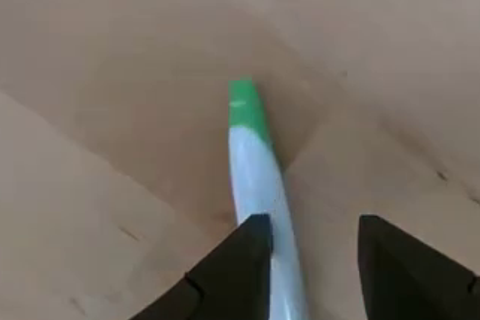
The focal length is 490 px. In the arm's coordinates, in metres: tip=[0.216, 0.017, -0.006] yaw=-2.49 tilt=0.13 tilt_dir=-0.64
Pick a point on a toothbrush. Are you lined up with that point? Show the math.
Toothbrush: pixel (254, 173)
Spot straight below the gripper: (317, 215)
Gap right in the picture ≈ -0.015 m
Gap up in the picture ≈ 0.013 m
Picture right, in the arm's axes = (cos(yaw), sin(yaw)) = (cos(-2.49), sin(-2.49)) = (-0.795, -0.606)
Picture up, in the arm's axes = (-sin(yaw), cos(yaw)) = (0.606, -0.795)
Move = gap right × picture right + gap up × picture up = -0.015 × (-0.795, -0.606) + 0.013 × (0.606, -0.795) = (0.020, -0.001) m
Target = tip + move = (0.216, 0.017) + (0.020, -0.001) = (0.236, 0.016) m
Length of the move = √(0.020² + (-0.001)²) = 0.02002 m
Lined up (within 0.02 m)? 0.02002 ≥ 0.02, so no
